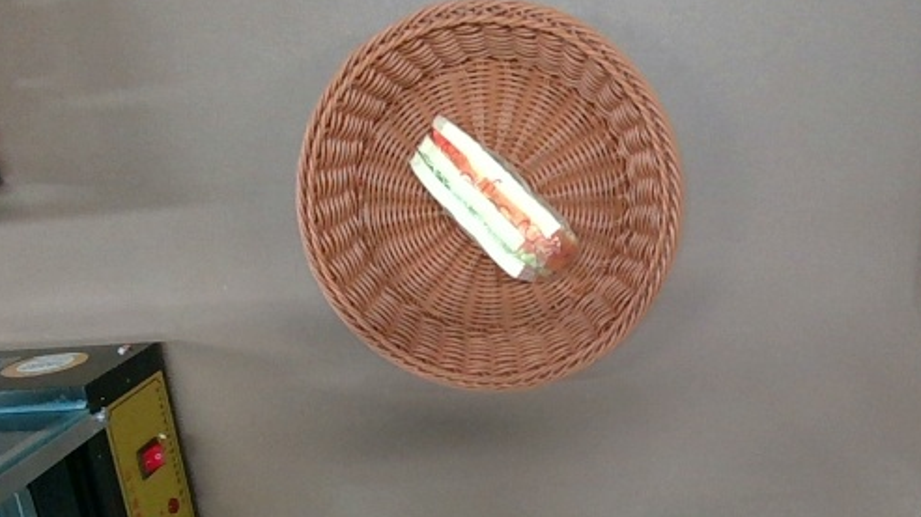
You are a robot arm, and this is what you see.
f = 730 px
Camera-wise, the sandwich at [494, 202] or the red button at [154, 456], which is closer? sandwich
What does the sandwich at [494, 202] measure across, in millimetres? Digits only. 53
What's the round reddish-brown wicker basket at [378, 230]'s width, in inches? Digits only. 11.5
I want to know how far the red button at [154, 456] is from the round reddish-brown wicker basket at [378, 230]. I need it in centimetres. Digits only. 27.0
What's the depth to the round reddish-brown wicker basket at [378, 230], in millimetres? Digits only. 600
